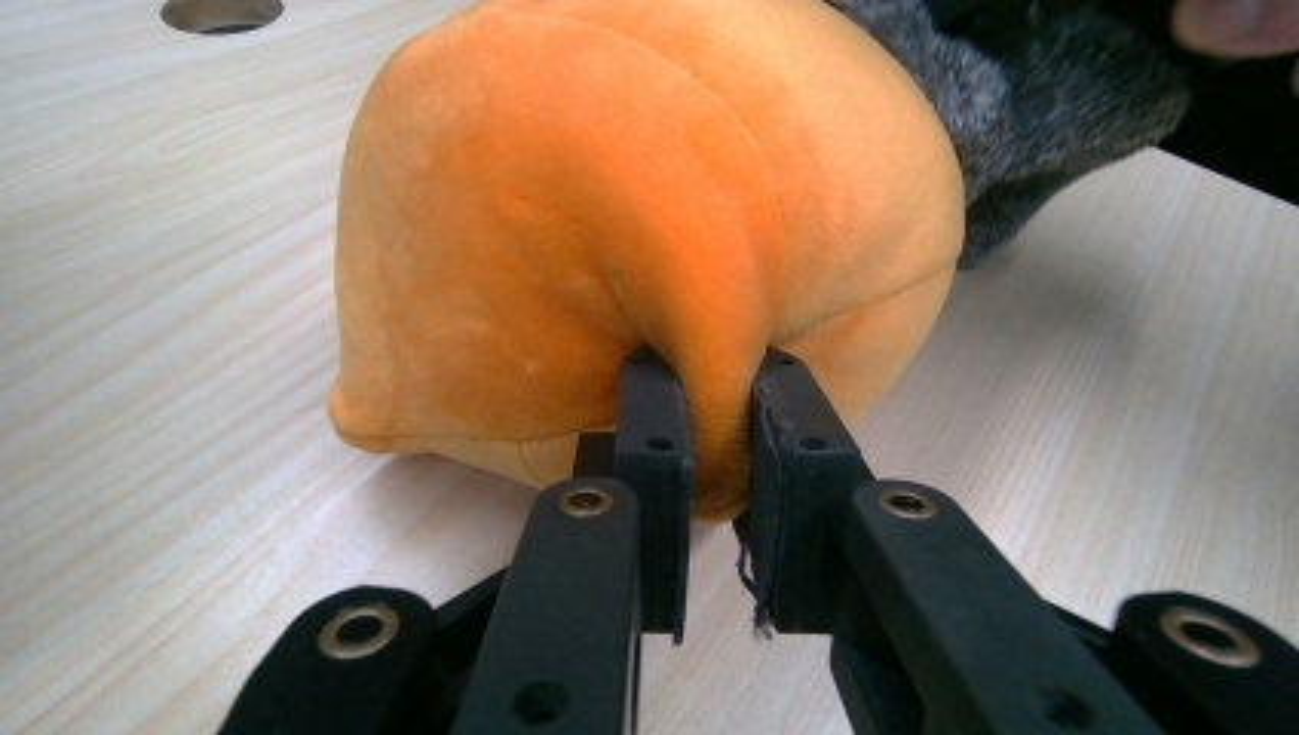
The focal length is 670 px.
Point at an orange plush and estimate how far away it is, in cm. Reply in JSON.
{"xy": [651, 173], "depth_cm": 8.3}
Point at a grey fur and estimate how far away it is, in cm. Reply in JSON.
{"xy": [1058, 105], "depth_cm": 15.8}
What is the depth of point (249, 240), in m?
0.210
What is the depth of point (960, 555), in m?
0.062
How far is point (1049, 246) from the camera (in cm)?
25.4
